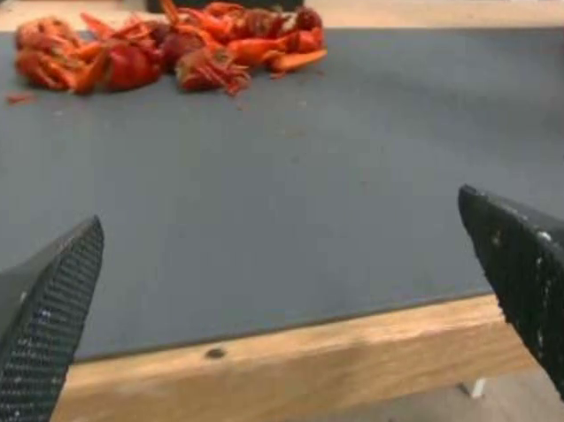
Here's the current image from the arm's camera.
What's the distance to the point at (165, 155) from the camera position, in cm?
The depth is 22.8 cm.
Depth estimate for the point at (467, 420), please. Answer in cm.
Depth: 117.9 cm.
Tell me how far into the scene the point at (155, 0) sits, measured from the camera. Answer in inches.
I'd estimate 21.7 in.
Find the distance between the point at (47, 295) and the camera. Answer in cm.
About 8.5 cm from the camera.
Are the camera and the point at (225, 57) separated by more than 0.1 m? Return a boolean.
True
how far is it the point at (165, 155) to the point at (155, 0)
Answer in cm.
I'd say 38.9 cm.
